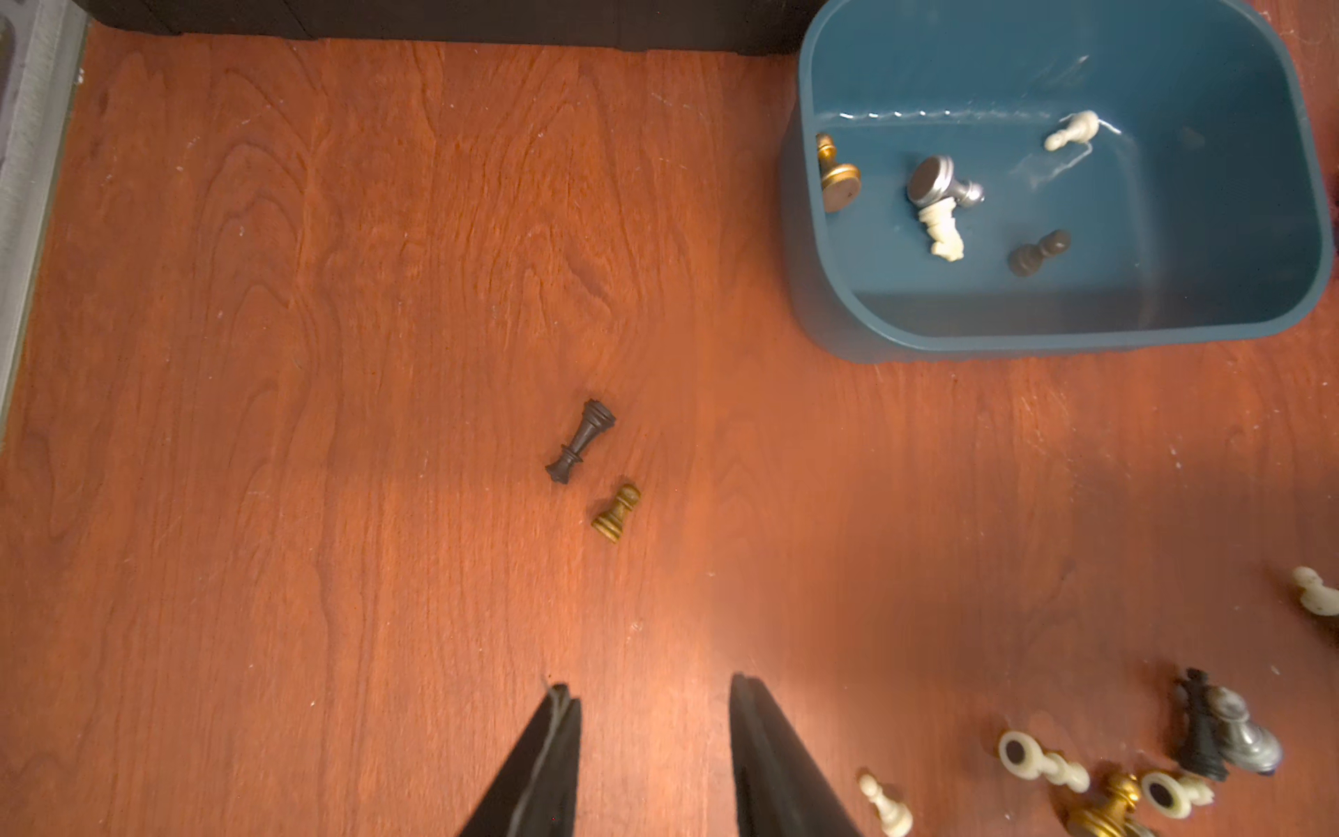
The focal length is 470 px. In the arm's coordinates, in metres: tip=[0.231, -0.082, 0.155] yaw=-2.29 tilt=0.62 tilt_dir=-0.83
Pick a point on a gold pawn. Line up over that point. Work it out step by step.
Gold pawn: at (611, 521)
Going straight down, the gripper lands at: (639, 573)
Error right in the image ≈ -0.015 m
Error up in the image ≈ 0.026 m
Image right, in the arm's axes = (cos(yaw), sin(yaw)) = (cos(-2.29), sin(-2.29)) = (-0.659, -0.752)
Image up, in the arm's axes = (-sin(yaw), cos(yaw)) = (0.752, -0.659)
Move = error right × image right + error up × image up = -0.015 × (-0.659, -0.752) + 0.026 × (0.752, -0.659) = (0.029, -0.006) m
New position = tip + move = (0.231, -0.082) + (0.029, -0.006) = (0.260, -0.088) m
Distance to move = √(0.029² + (-0.006)²) = 0.030 m
Lined up before moving (within 0.02 m)? 0.030 ≥ 0.02, so no
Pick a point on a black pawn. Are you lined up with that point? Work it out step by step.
Black pawn: at (1197, 757)
Going straight down, the gripper lands at: (639, 573)
Error right in the image ≈ 0.285 m
Error up in the image ≈ -0.088 m
Image right, in the arm's axes = (cos(yaw), sin(yaw)) = (cos(-2.29), sin(-2.29)) = (-0.659, -0.752)
Image up, in the arm's axes = (-sin(yaw), cos(yaw)) = (0.752, -0.659)
Move = error right × image right + error up × image up = 0.285 × (-0.659, -0.752) + (-0.088) × (0.752, -0.659) = (-0.254, -0.156) m
New position = tip + move = (0.231, -0.082) + (-0.254, -0.156) = (-0.023, -0.238) m
Distance to move = √((-0.254)² + (-0.156)²) = 0.298 m
Lined up (within 0.02 m)? 0.298 ≥ 0.02, so no
